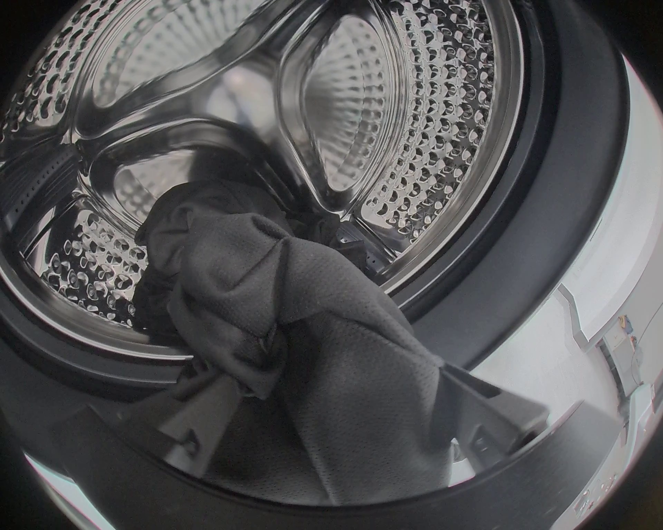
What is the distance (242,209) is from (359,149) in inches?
10.31

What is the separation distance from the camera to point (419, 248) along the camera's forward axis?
5.41 inches

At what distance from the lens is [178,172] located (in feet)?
0.555

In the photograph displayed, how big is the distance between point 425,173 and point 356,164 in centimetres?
13.0

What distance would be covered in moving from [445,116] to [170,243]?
13.88 inches

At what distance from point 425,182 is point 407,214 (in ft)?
0.187

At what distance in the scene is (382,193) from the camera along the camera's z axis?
30.2 centimetres

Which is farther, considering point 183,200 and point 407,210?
point 407,210

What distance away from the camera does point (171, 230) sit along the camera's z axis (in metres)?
0.112

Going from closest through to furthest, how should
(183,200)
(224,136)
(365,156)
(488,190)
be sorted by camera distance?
(488,190), (183,200), (224,136), (365,156)

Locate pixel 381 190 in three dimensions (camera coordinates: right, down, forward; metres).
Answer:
(0.092, -0.134, 0.305)

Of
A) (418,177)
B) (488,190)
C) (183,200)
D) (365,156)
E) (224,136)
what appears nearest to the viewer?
(488,190)

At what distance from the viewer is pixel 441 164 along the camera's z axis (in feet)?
0.692

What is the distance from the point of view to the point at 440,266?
0.117 meters

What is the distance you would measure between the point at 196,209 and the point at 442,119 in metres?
0.317

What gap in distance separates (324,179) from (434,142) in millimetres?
184

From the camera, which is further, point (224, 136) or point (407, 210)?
point (407, 210)

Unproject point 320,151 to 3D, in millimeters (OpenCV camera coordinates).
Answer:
(-15, -174, 247)

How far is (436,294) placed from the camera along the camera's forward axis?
113 mm

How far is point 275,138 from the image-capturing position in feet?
0.625

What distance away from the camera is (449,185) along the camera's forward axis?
0.207 metres

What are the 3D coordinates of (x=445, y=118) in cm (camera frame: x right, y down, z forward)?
(16.0, -20.5, 17.9)

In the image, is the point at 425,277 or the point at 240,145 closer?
the point at 425,277
